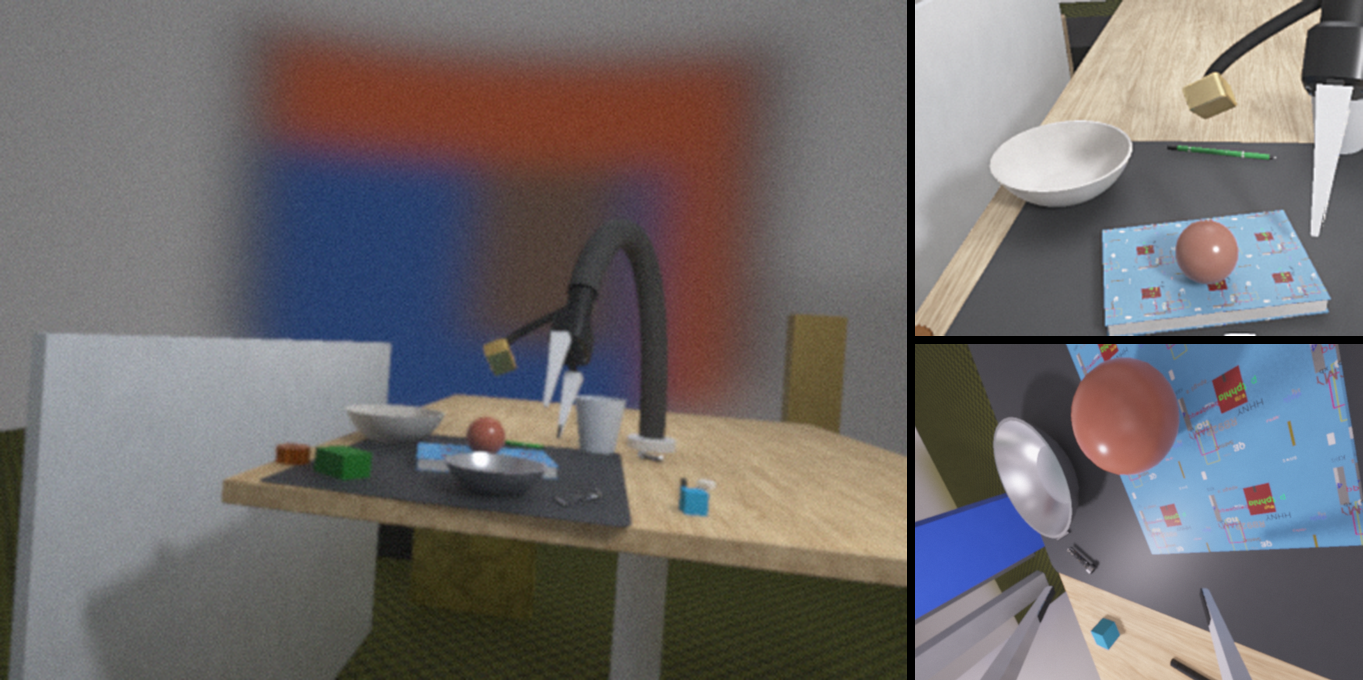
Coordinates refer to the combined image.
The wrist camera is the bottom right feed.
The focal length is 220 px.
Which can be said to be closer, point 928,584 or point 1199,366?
point 1199,366

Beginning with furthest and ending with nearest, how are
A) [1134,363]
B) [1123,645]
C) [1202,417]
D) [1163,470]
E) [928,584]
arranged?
[928,584]
[1123,645]
[1163,470]
[1202,417]
[1134,363]

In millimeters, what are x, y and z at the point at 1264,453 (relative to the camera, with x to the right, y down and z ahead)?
(65, -30, 112)

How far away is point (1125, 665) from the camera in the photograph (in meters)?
0.348

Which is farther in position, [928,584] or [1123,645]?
[928,584]

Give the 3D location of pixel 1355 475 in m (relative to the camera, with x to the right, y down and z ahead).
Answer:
(0.096, -0.016, 0.095)

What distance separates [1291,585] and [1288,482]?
0.079 meters

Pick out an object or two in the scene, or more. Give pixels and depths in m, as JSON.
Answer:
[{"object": "pen", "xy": [1199, 678], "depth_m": 0.237}, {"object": "bolt", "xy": [1082, 560], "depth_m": 0.277}, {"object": "ball", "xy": [1125, 416], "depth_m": 0.091}, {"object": "book", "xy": [1238, 425], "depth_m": 0.114}, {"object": "bowl", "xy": [1036, 476], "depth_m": 0.265}]

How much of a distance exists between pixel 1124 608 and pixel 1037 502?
0.574 ft

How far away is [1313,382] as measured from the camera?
0.092 m

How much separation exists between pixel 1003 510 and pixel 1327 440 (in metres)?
1.763

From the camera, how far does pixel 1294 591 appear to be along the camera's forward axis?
14.7 centimetres

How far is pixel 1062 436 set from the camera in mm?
218

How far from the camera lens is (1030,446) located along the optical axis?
0.241m

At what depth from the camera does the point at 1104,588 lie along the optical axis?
0.945 ft

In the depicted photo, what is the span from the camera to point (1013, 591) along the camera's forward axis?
2.313 meters

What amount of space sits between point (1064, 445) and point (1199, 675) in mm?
290

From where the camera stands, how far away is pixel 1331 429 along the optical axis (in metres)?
0.094
